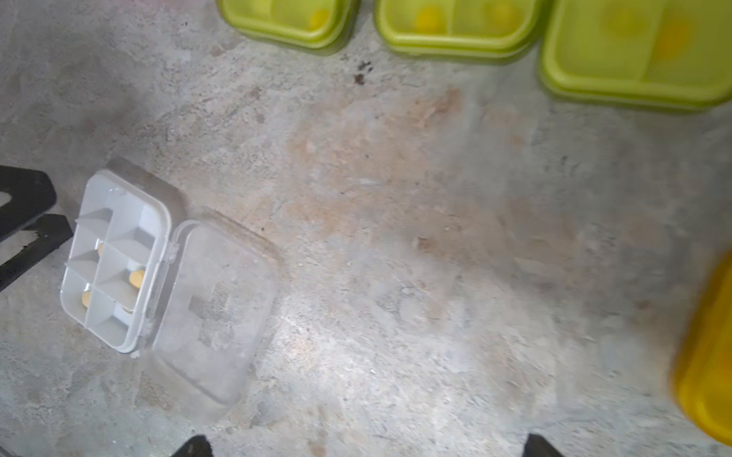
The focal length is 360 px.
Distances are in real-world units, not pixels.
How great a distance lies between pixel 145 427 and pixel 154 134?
0.599 feet

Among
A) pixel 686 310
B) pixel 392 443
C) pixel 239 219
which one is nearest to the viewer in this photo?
pixel 686 310

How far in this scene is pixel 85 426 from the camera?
0.26m

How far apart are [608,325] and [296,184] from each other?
0.16 meters

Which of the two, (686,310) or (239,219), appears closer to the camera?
(686,310)

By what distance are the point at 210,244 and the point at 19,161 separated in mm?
179

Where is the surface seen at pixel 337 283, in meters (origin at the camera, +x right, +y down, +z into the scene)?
(-0.016, 0.029, 0.195)

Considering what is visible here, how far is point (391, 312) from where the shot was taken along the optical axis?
18.6 cm

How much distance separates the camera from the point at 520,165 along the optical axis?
0.549ft

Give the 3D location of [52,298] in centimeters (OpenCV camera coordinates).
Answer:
(-23.3, 4.9, 26.1)

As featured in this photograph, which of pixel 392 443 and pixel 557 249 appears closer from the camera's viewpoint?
pixel 557 249

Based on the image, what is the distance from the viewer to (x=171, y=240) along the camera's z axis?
0.733 feet

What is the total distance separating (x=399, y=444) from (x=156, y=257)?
178mm

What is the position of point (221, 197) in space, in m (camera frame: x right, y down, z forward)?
(-0.087, -0.017, 0.216)

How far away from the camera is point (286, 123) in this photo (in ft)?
0.66

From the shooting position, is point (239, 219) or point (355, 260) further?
point (239, 219)

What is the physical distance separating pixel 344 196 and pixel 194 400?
157 mm

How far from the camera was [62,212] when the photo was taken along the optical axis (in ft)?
0.83

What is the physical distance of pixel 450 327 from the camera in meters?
0.18

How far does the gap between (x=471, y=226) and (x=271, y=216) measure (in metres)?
0.11

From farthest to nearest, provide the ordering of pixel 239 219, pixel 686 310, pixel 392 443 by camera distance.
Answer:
pixel 239 219 → pixel 392 443 → pixel 686 310

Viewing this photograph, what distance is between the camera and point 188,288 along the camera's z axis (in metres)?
0.22

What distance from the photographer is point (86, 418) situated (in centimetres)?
25.4
